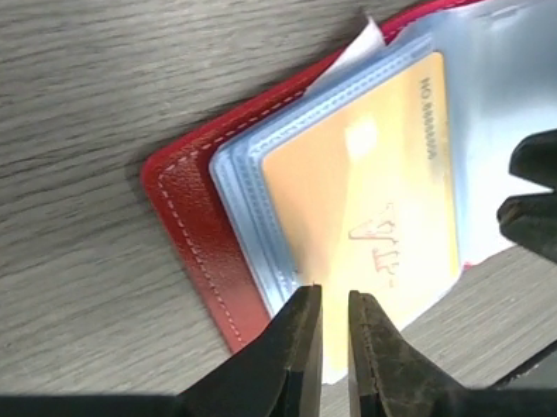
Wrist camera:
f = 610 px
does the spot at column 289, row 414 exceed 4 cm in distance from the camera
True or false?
True.
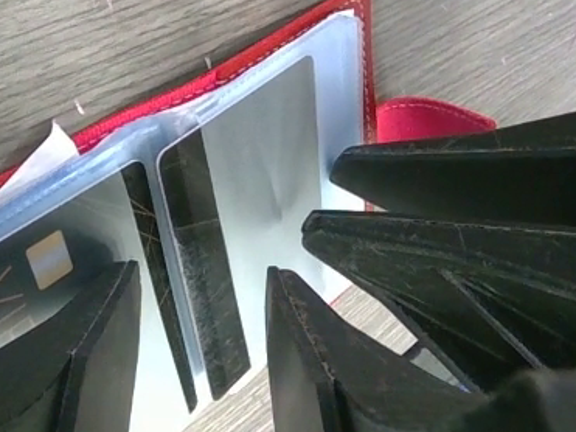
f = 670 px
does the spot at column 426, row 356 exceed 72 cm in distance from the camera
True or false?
False.
